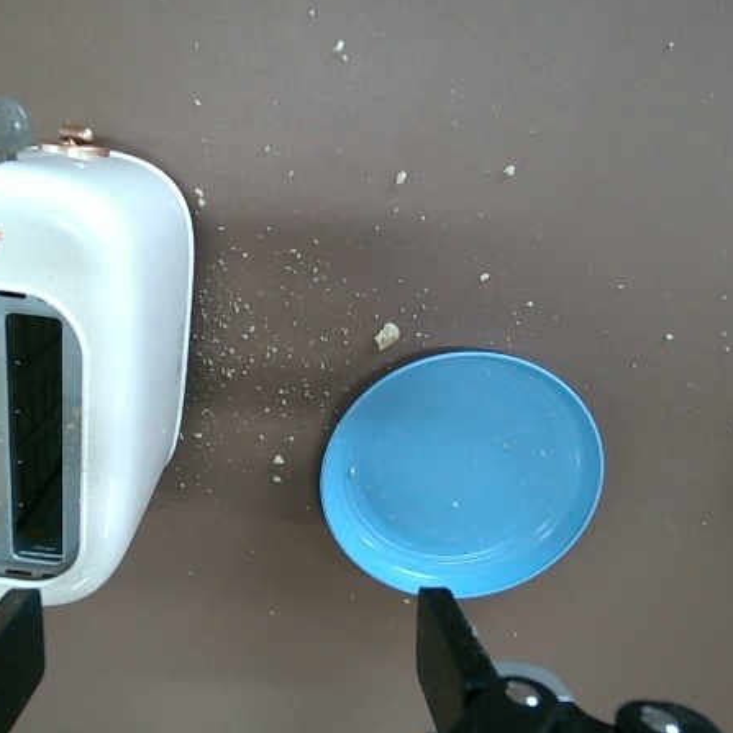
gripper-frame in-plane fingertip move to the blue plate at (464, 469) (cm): right by 15.1 and down by 4.4
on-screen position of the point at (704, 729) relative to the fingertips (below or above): below
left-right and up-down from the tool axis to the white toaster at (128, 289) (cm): left by 5.3 and up by 8.3
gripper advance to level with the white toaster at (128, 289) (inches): 4.8
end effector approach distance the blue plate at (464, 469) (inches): 11.8
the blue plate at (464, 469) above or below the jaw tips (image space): above
